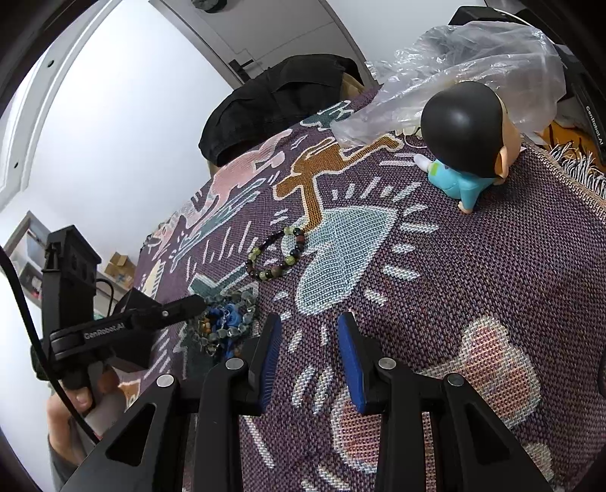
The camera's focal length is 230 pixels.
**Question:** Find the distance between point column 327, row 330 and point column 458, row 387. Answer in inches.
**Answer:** 3.9

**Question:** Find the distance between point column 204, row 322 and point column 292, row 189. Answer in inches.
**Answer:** 7.5

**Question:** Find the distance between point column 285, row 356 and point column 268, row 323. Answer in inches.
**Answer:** 2.4

